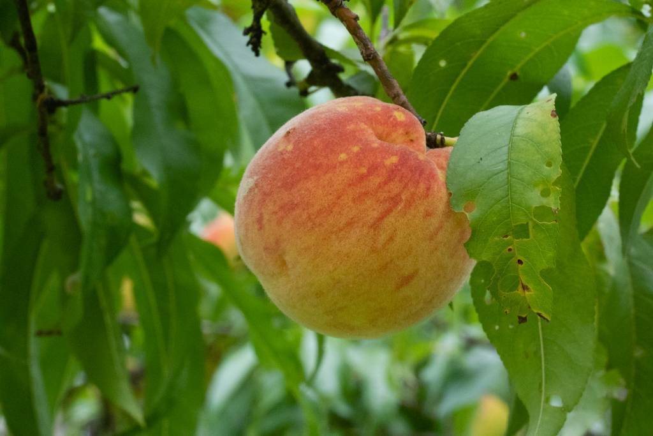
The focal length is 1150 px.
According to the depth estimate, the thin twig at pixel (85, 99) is 425 mm from the camera.
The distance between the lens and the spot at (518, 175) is 329 mm.
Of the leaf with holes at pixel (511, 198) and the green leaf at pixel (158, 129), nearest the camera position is the leaf with holes.
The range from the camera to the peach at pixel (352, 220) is 337 mm.
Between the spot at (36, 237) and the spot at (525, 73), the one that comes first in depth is the spot at (525, 73).
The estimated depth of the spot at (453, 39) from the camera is 405 mm.
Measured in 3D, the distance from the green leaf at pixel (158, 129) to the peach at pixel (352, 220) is 146 mm.
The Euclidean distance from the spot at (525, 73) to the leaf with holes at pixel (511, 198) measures 105 mm.
